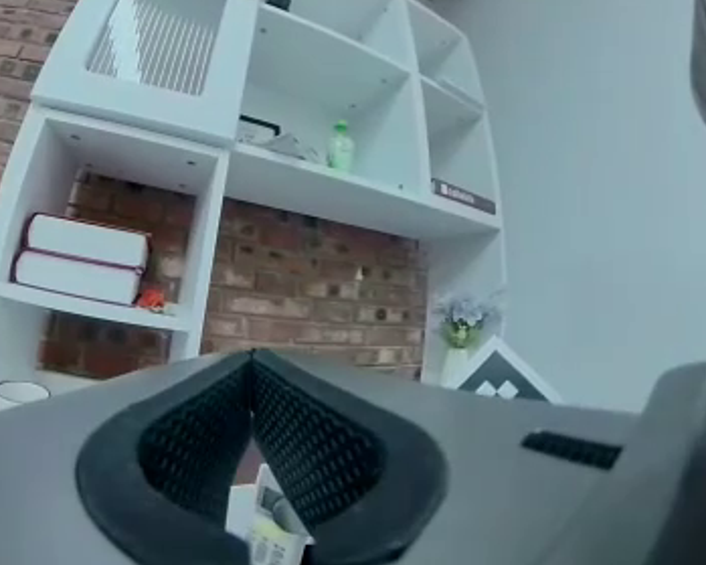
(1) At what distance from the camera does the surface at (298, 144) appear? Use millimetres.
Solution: 429 millimeters
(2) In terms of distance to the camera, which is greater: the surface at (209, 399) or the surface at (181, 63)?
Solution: the surface at (181, 63)
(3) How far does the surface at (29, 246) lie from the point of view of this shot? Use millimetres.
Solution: 251 millimeters
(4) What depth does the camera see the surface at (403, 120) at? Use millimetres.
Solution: 658 millimeters
